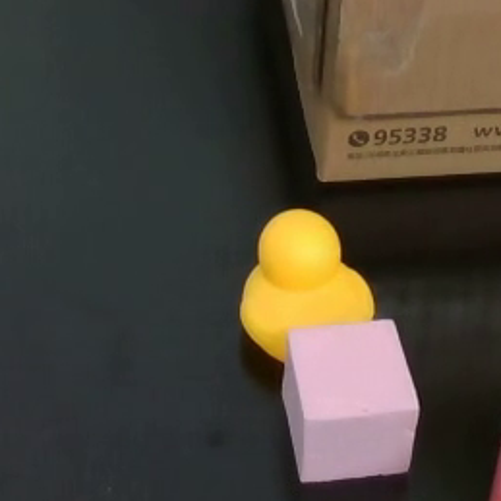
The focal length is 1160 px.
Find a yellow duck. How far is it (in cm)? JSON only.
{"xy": [298, 287], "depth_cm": 40.5}
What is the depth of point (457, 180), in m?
0.482
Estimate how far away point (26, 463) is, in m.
0.383
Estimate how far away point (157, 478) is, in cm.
37.8
